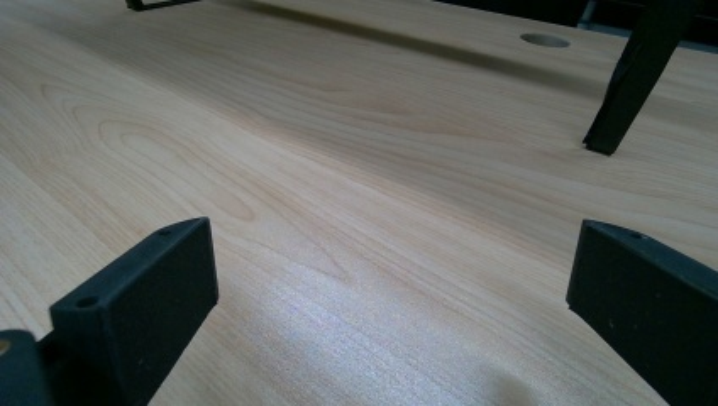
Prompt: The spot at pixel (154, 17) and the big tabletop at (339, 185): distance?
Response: 44.9cm

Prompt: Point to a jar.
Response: not in frame

